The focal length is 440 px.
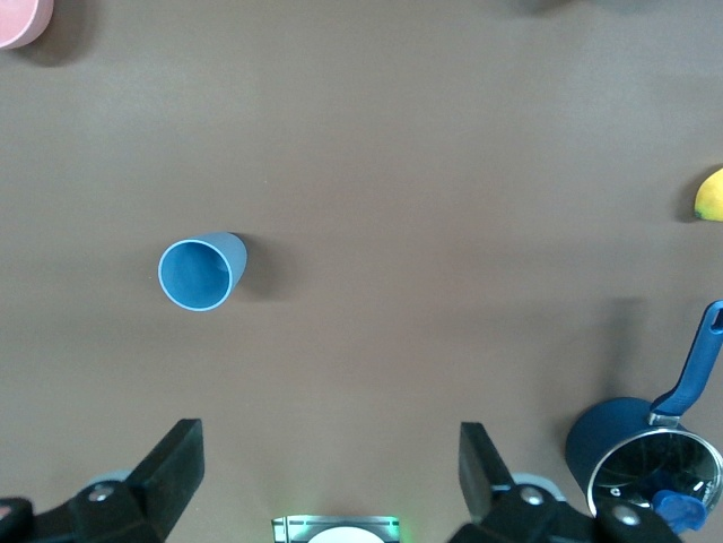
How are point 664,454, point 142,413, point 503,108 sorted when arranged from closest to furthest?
1. point 503,108
2. point 664,454
3. point 142,413

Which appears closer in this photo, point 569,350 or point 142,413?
point 569,350

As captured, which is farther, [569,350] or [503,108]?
[569,350]

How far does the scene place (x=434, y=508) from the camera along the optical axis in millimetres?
669

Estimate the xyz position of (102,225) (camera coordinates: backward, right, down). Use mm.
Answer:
(-553, -334, -61)

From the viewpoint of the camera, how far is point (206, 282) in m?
0.529

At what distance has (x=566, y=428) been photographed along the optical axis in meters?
0.625

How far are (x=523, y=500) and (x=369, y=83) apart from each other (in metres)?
0.484

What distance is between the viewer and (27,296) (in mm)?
582

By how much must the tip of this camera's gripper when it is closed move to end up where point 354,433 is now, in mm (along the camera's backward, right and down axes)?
(-469, -4, 173)

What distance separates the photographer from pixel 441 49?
490mm

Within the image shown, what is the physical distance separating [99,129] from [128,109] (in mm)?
44

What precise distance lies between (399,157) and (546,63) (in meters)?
0.195

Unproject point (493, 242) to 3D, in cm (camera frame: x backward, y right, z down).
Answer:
(-55.1, 16.2, -3.9)

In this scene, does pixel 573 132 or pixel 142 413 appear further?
pixel 142 413

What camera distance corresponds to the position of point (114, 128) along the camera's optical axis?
20.46 inches

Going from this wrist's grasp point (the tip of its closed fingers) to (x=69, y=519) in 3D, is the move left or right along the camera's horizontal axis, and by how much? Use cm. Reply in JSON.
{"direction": "left", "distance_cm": 5.5}

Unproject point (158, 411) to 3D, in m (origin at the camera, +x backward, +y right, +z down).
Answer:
(-0.628, -0.297, 0.199)

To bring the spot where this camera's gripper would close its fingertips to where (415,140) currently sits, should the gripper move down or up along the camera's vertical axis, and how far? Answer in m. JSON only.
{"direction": "up", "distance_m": 0.217}

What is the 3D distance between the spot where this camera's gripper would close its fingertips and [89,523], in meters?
0.086

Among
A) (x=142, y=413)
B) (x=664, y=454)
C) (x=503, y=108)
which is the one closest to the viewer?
(x=503, y=108)

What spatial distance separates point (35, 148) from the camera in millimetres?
528

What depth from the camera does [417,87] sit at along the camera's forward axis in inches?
19.77

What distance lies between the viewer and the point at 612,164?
0.522m

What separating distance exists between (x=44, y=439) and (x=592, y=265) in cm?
81.5

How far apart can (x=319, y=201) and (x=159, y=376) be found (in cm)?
33.6

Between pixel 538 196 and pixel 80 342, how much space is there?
637 mm
